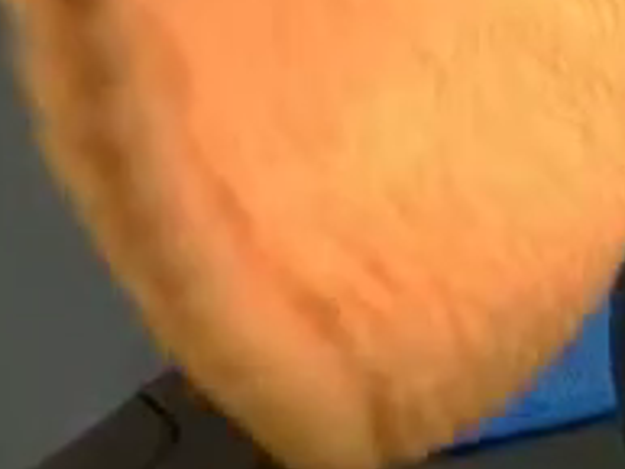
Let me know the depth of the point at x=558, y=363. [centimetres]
~25.5 cm
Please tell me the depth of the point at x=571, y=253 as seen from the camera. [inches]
~3.0 in
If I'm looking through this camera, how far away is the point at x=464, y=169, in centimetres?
~7.1 cm
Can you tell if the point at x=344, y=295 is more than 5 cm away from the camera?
Yep
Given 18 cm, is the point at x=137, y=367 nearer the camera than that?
Nope
